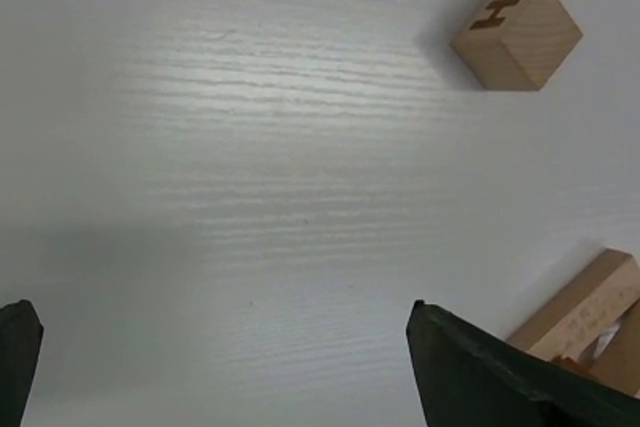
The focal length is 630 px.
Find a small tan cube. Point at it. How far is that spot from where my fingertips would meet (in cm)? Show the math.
Where the fingertips would meet: pixel (219, 319), depth: about 14.9 cm
Small tan cube: pixel (519, 37), depth: about 23.1 cm
Forward = object depth - fingertip depth = 23.1 - 14.9 = 8.2 cm
Right of the fingertips: about 10.8 cm
Down from the fingertips: about -9.4 cm
Distance = sqrt(forward^2 + right^2 + down^2) = sqrt(8.2^2 + 10.8^2 + (-9.4)^2) = 16.5 cm
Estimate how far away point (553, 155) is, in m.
0.28
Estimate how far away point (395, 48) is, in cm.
24.7
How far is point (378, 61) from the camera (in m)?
0.25
